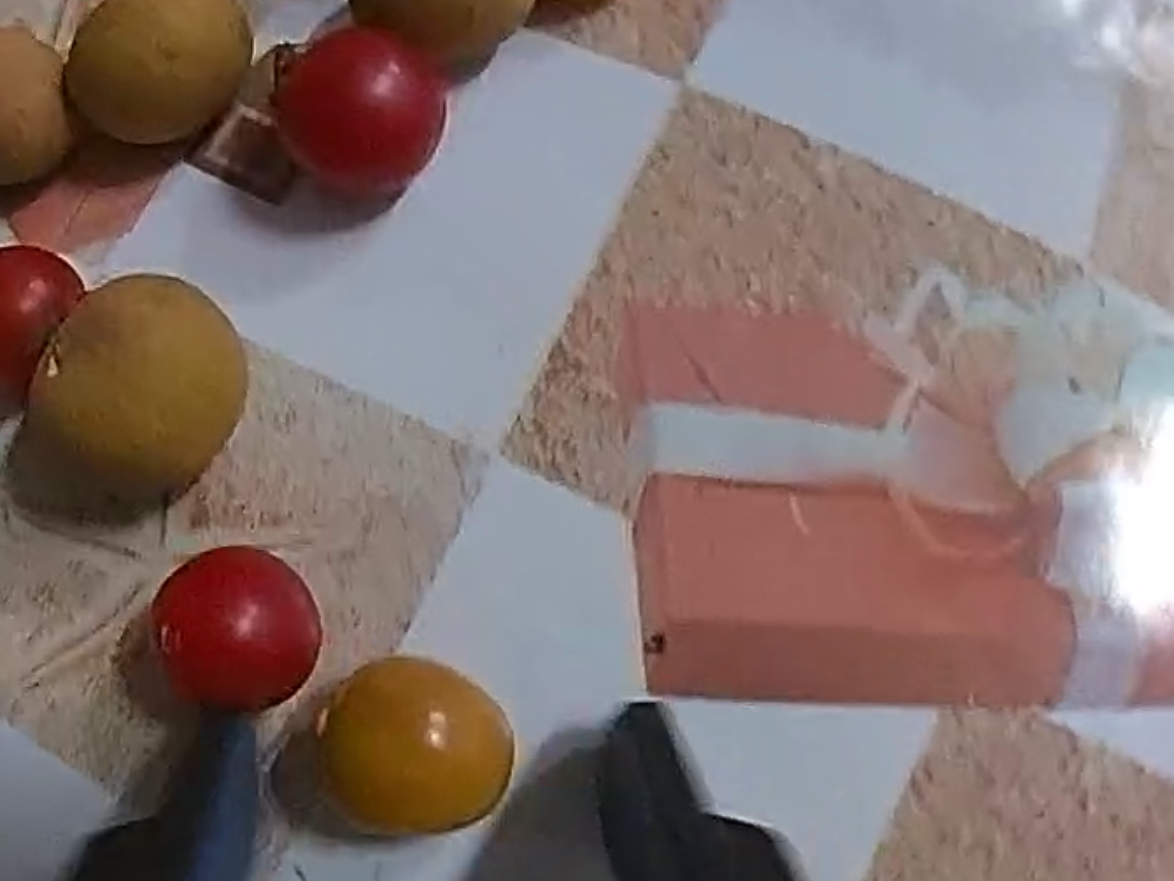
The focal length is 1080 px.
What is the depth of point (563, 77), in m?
0.154
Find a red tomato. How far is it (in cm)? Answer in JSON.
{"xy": [237, 624], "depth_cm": 12.0}
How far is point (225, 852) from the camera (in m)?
0.101
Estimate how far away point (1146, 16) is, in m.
0.145
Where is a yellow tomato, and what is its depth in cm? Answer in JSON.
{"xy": [416, 741], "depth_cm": 11.5}
